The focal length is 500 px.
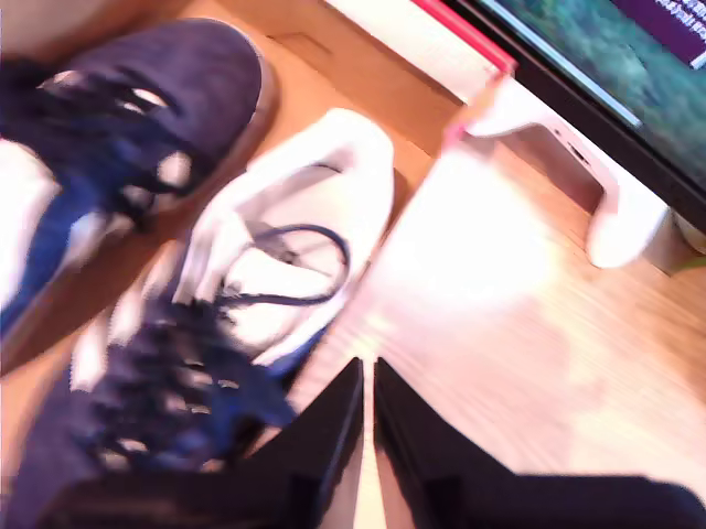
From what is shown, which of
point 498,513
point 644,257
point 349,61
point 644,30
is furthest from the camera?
point 644,257

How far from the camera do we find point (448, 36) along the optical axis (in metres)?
0.241

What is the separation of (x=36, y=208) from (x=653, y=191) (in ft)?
0.946

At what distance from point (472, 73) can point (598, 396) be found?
237 millimetres

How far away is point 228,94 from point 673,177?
23.1 centimetres

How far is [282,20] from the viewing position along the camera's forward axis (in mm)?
299

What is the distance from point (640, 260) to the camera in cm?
38.2

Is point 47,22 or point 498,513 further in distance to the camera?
point 47,22

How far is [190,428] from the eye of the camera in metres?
0.209

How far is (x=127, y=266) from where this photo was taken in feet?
0.936

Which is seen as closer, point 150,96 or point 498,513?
point 498,513

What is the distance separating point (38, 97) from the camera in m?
0.222

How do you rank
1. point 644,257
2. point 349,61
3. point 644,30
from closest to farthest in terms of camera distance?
1. point 644,30
2. point 349,61
3. point 644,257

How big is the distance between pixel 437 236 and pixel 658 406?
0.197 meters

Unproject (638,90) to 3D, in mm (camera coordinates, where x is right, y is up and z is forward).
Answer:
(125, 78, 227)

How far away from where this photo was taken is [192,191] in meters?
0.264

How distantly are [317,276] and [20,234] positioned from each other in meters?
0.117

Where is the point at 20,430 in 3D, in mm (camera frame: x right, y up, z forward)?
(-174, -86, 259)

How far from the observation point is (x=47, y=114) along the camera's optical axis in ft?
0.713

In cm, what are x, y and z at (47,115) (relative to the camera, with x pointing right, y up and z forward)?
(-13.4, 6.5, 21.7)

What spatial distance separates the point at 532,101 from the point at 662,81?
12.8cm

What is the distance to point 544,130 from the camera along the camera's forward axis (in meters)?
0.389

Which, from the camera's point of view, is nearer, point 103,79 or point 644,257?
point 103,79
